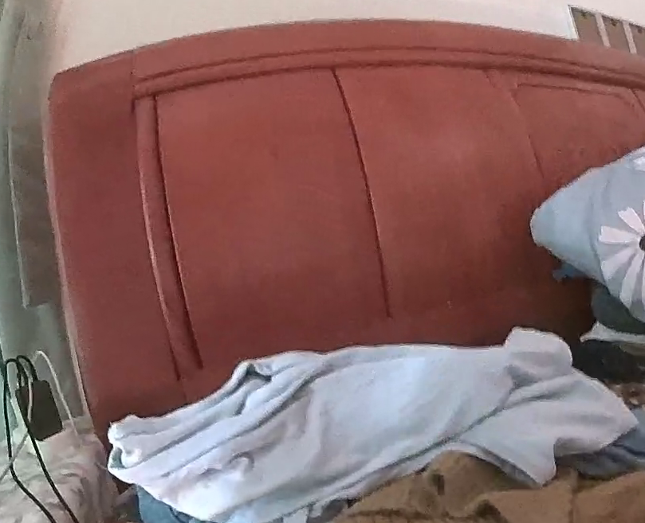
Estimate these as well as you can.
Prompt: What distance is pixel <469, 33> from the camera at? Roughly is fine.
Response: roughly 78 cm

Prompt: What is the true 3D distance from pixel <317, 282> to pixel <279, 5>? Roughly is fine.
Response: roughly 58 cm

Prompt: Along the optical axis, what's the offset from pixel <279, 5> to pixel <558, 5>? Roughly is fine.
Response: roughly 16 cm

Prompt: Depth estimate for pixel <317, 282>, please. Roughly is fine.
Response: roughly 64 cm

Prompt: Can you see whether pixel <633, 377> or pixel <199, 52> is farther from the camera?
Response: pixel <199, 52>

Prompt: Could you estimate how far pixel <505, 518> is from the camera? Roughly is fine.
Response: roughly 19 cm

